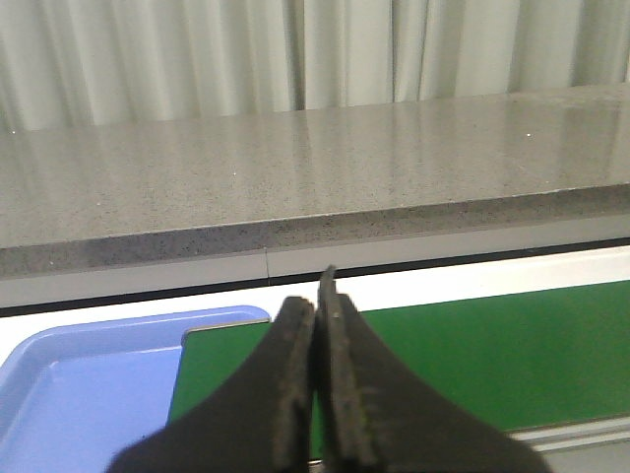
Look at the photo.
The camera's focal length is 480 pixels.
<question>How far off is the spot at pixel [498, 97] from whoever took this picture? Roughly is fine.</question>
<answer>1167 millimetres</answer>
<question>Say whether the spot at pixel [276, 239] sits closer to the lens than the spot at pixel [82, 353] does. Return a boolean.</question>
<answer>false</answer>
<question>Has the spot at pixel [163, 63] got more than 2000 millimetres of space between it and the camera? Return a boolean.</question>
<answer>false</answer>
